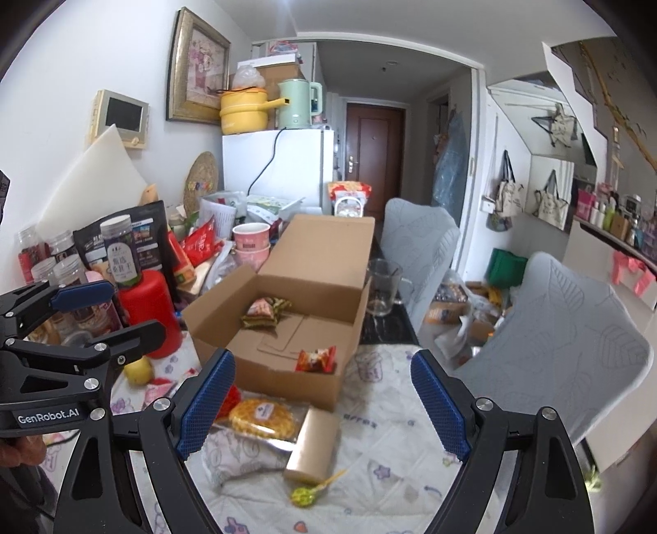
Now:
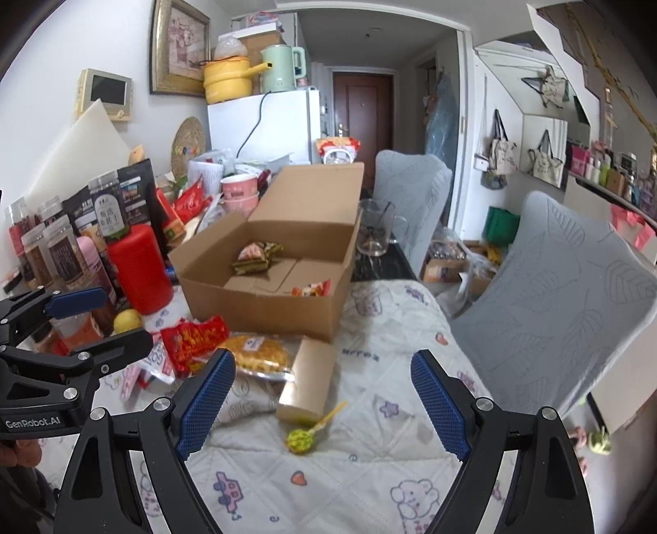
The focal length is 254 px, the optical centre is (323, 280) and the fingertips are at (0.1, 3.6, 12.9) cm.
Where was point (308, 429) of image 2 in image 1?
[311, 488]
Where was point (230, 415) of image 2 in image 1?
[241, 471]
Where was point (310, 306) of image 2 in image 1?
[317, 380]
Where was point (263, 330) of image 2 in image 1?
[272, 394]
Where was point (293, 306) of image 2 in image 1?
[302, 380]
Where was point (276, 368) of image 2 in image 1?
[284, 437]
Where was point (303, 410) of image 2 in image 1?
[307, 475]
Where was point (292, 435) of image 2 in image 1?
[296, 492]
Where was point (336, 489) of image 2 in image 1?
out of view
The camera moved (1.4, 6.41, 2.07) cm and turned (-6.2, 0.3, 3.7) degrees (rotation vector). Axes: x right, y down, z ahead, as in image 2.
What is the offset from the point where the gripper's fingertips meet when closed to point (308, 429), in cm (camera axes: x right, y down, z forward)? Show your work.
Same point in image 1: (311, 488)
Lens distortion: too large to triangulate
Estimated depth ≈ 23.0 cm
Right of the camera ≈ -1.6 cm
Down from the camera ≈ 15.5 cm
Offset = (right, down, depth) − fingertips = (-1.6, 15.5, 23.0) − (0.1, 3.6, 12.9) = (-1.7, 11.9, 10.1) cm
Is that point where the fingertips would close? no
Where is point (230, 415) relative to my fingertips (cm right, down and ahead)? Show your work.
Same point in image 1: (241, 471)
Lens distortion: too large to triangulate
Estimated depth ≈ 22.5 cm
Right of the camera ≈ -9.7 cm
Down from the camera ≈ 14.1 cm
Offset = (right, down, depth) − fingertips = (-9.7, 14.1, 22.5) − (0.1, 3.6, 12.9) = (-9.8, 10.5, 9.6) cm
Is that point where the fingertips would close? no
